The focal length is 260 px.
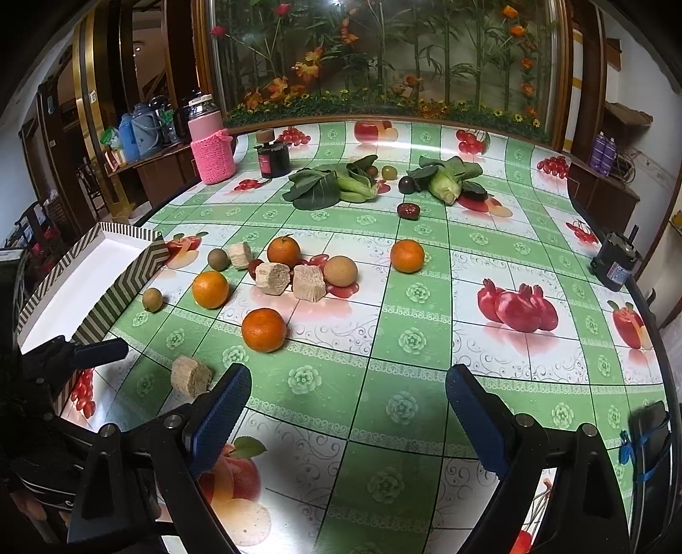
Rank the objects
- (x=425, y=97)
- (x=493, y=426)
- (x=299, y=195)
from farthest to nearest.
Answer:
(x=425, y=97)
(x=299, y=195)
(x=493, y=426)

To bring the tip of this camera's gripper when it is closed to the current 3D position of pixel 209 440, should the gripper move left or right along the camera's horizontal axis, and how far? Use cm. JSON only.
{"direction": "left", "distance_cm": 4.6}

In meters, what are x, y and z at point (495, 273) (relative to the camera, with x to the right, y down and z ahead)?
(0.147, -0.020, 0.233)

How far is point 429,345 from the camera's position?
183 mm

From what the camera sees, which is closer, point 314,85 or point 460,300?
point 460,300

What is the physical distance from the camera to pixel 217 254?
241 millimetres

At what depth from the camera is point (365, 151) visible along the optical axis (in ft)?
1.54

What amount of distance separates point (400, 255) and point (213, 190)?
395mm

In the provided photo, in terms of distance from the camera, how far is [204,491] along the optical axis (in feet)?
0.35

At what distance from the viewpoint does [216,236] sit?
30.1cm

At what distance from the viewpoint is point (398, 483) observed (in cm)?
11.7

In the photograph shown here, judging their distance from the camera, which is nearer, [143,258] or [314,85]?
[143,258]

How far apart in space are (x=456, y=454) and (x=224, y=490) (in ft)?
0.46

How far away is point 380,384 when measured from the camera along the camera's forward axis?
0.16m

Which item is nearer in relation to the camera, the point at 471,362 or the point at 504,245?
the point at 471,362

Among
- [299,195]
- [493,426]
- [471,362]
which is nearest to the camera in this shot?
[493,426]

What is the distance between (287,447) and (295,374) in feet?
0.17

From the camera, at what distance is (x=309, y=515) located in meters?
0.10

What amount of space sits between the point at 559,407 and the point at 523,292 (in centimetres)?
11.8

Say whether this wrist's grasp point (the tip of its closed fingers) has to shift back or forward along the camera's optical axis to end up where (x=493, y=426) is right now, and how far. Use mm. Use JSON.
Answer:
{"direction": "back", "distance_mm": 65}

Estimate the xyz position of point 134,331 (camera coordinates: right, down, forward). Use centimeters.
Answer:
(-21.5, 3.8, 19.6)

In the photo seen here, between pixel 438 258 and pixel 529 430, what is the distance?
208mm

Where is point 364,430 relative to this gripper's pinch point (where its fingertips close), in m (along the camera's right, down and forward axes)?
(0.009, 0.046, 0.013)

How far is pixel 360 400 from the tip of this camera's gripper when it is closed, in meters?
0.04

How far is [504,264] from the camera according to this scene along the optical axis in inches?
9.52

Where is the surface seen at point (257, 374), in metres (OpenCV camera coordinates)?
(-0.064, 0.057, 0.171)

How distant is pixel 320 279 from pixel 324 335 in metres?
0.05
